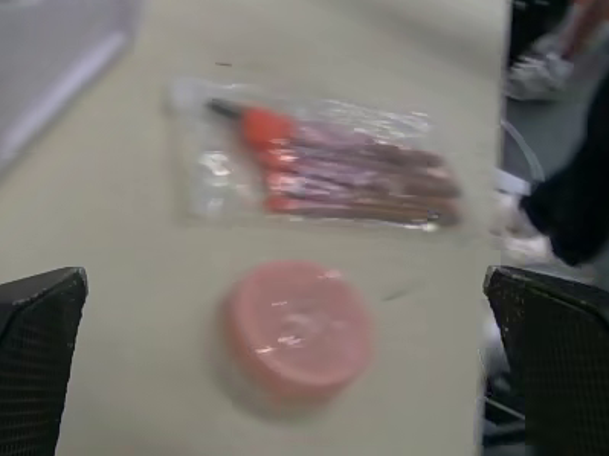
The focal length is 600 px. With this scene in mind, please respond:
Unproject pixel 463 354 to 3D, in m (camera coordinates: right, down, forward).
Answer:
(0.065, 0.052, 0.257)

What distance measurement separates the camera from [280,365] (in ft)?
0.70

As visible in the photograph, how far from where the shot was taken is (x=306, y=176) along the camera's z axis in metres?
0.29

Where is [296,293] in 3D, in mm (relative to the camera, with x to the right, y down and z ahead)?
(-4, 26, 239)

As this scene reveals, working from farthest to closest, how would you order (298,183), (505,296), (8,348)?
(298,183) > (505,296) > (8,348)

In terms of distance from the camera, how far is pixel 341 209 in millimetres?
287

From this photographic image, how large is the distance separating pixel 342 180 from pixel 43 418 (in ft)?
0.76

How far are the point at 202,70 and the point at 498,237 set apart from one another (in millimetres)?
176

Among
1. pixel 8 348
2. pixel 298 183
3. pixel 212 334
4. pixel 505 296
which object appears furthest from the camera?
pixel 298 183

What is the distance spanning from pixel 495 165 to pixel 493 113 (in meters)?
0.06

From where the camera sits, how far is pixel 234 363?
217 millimetres

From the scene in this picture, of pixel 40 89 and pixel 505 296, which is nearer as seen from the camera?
pixel 505 296

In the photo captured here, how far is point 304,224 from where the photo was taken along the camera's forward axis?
0.897ft

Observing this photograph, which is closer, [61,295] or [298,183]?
[61,295]

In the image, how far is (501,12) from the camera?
0.50 metres

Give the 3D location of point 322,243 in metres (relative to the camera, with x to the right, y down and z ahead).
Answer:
(0.007, 0.007, 0.270)

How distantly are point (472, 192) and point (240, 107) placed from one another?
0.13 m

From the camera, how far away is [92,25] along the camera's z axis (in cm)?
25.1

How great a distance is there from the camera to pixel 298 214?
275 millimetres

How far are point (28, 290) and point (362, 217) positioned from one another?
8.69 inches

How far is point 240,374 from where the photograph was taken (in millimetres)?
215

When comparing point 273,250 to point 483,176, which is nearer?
point 273,250
